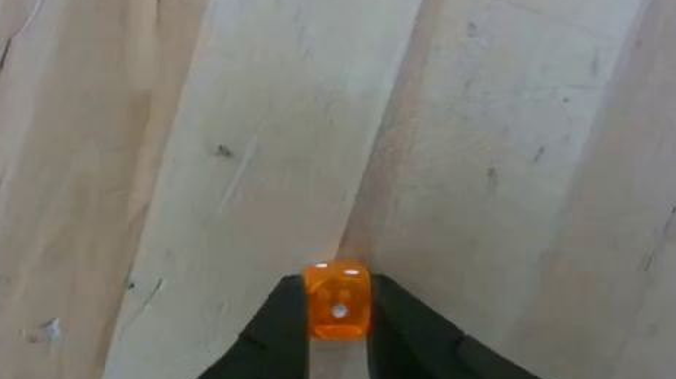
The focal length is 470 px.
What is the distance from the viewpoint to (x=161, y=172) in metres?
0.10

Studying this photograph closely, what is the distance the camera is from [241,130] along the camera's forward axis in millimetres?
100

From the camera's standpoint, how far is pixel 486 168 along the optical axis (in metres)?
0.11

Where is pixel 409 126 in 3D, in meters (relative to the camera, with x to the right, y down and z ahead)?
(0.015, -0.014, 0.104)

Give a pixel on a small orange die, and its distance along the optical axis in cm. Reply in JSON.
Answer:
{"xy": [338, 302], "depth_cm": 10.0}

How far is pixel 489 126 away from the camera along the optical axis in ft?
0.35

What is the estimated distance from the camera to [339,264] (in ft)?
0.34

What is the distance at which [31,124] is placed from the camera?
0.10 metres

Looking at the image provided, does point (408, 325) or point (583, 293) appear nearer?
point (408, 325)

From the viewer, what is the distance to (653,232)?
0.374 ft

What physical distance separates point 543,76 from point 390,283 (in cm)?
5.5

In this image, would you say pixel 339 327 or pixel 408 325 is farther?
pixel 339 327

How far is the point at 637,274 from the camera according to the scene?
115 mm

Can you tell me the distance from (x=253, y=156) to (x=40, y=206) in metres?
0.05

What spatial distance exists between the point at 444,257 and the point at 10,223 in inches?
3.80

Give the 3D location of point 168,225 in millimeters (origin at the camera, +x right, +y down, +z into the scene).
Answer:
(-37, 8, 101)

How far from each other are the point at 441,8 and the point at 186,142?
61mm

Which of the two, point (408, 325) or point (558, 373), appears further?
point (558, 373)
